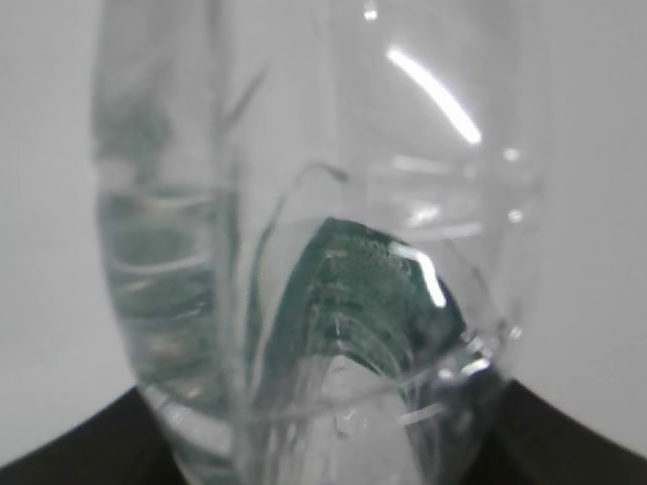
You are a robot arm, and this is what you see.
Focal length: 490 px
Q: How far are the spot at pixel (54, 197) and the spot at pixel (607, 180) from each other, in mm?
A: 347 millimeters
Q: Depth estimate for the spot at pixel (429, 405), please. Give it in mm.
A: 105 millimeters
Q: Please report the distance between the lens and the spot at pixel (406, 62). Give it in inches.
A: 13.8 inches
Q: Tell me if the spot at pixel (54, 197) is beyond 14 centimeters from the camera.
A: yes
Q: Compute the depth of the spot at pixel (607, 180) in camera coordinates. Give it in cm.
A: 33.7 centimeters
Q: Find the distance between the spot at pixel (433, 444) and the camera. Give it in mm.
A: 102 millimeters
